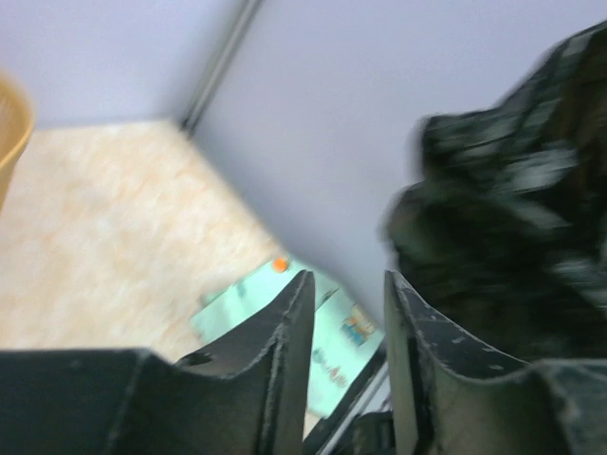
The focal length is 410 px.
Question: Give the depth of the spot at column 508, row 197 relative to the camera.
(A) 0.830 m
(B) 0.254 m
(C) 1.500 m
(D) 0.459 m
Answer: (B)

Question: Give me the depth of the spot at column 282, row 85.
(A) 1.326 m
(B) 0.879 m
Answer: (B)

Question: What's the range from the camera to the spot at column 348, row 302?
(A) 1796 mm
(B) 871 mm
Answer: (B)

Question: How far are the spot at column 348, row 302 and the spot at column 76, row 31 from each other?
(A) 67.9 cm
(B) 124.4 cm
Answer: (A)

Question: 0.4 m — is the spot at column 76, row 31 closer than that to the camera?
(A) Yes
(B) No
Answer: (B)

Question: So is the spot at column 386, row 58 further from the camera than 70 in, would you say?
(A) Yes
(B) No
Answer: (B)

